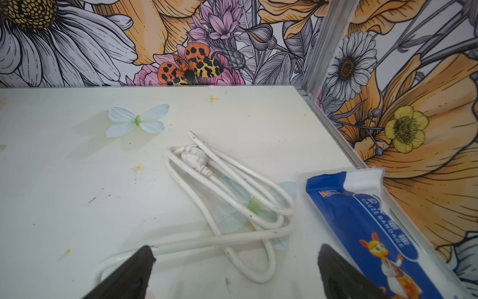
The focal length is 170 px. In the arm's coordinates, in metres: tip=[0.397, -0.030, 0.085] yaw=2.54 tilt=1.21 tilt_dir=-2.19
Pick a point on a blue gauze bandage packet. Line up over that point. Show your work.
Blue gauze bandage packet: at (382, 250)
Where the gripper would land: (231, 279)
Error right in the image ≈ 0.134 m
Error up in the image ≈ 0.018 m
Image right, in the arm's axes = (cos(yaw), sin(yaw)) = (cos(2.54), sin(2.54)) = (-0.824, 0.566)
Image up, in the arm's axes = (-sin(yaw), cos(yaw)) = (-0.566, -0.824)
Move = error right × image right + error up × image up = 0.134 × (-0.824, 0.566) + 0.018 × (-0.566, -0.824) = (-0.121, 0.061) m
Target = tip + move = (0.397, -0.030) + (-0.121, 0.061) = (0.276, 0.031) m
Distance to move = √((-0.121)² + 0.061²) = 0.136 m
Lined up before moving (within 0.02 m)? 0.136 ≥ 0.02, so no
